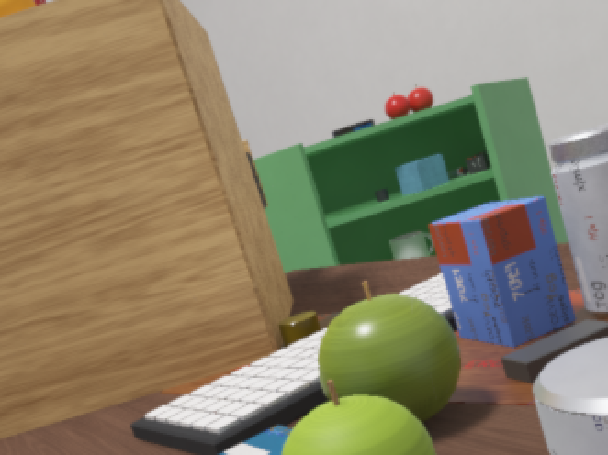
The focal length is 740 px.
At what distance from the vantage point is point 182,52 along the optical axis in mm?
664

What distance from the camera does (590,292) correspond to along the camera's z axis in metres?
0.476

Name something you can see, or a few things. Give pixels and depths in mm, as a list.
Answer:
- block (551,347): 409 mm
- box (504,272): 471 mm

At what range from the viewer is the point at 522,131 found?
153.6cm

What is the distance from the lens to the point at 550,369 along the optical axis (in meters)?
0.314

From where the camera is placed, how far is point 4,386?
2.211 ft

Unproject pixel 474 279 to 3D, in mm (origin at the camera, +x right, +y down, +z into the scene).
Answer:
(116, 35, 493)

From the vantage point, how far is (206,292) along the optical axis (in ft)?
2.172

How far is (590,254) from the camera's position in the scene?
46.6 centimetres

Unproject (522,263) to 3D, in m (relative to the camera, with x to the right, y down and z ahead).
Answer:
(0.143, 0.023, 0.476)

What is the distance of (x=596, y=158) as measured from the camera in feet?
1.491
